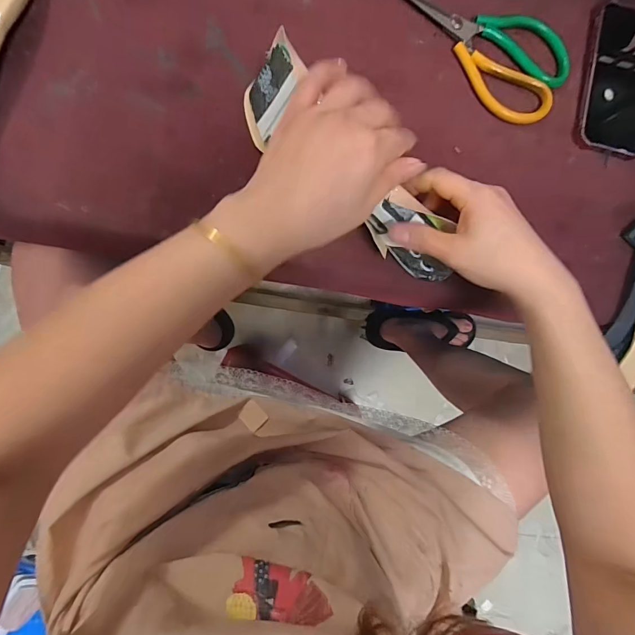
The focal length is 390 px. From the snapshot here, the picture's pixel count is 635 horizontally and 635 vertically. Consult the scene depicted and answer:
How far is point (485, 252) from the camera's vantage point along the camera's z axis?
286mm

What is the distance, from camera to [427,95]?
37.8 centimetres

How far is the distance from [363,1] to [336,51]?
0.188ft

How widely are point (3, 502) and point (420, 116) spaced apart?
0.42 meters

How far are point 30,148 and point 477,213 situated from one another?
35.8cm

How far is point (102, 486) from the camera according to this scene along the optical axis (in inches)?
14.53

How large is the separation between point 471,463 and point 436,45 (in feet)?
1.46

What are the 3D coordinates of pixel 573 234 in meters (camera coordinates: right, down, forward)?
(0.271, -0.088, 0.408)

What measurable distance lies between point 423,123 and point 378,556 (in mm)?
430

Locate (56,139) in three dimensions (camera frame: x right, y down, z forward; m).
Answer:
(-0.212, -0.145, 0.325)

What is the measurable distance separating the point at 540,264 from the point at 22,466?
32.6 centimetres

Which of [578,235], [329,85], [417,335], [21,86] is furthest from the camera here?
[417,335]

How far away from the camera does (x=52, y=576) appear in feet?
1.19

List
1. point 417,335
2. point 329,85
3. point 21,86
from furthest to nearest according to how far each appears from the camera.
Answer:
point 417,335, point 21,86, point 329,85

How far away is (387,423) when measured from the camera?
1.764 feet

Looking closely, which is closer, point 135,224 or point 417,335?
point 135,224

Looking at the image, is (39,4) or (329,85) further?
(39,4)

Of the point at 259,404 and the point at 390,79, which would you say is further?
the point at 259,404

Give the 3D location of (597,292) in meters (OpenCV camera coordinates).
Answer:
(0.291, -0.026, 0.399)

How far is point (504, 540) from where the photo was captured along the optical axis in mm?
420

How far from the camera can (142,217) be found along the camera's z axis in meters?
0.35

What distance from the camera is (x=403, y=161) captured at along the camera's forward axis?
0.879 feet

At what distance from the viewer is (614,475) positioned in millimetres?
246
